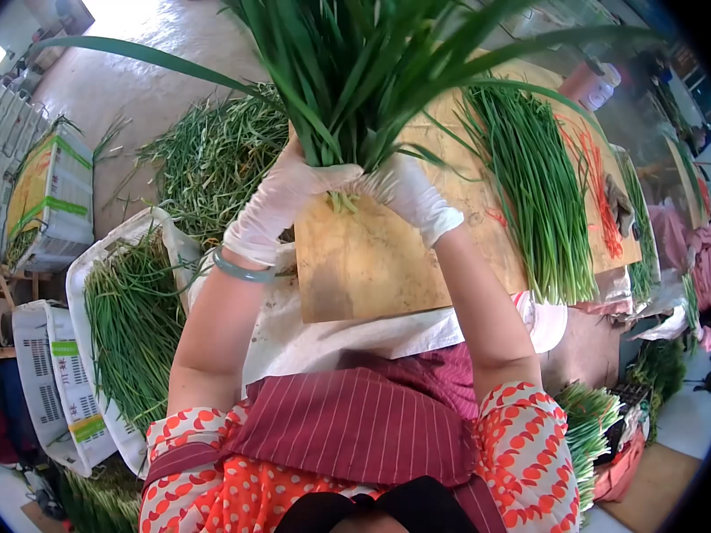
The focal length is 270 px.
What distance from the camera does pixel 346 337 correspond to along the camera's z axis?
1.151 feet

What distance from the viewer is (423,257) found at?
39.3 cm

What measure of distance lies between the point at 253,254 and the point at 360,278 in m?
0.17

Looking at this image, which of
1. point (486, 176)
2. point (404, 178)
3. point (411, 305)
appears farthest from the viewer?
point (486, 176)

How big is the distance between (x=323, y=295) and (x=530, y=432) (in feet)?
1.00

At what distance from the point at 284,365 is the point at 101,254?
0.62 metres

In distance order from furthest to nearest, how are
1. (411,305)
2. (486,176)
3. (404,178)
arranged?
1. (486,176)
2. (411,305)
3. (404,178)

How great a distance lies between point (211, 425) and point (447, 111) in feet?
1.92

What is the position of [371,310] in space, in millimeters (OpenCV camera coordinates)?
(23, 61, 376)

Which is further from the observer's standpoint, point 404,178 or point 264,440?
point 404,178

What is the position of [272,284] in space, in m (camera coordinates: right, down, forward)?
(-0.140, 0.031, 0.445)

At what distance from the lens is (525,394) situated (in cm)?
20.1

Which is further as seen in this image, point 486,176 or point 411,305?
point 486,176

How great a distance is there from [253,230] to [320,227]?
0.16m

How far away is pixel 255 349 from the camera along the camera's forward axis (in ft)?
1.28

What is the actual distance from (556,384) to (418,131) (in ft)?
3.60

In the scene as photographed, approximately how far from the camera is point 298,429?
19.1 centimetres

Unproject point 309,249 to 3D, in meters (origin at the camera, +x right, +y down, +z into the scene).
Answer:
(-0.066, -0.024, 0.383)

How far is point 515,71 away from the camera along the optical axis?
0.49 m

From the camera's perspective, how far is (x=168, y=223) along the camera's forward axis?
502 mm

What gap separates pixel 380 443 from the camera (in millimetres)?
191

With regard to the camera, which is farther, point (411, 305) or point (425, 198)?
point (411, 305)

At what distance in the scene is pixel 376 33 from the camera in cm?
18.5
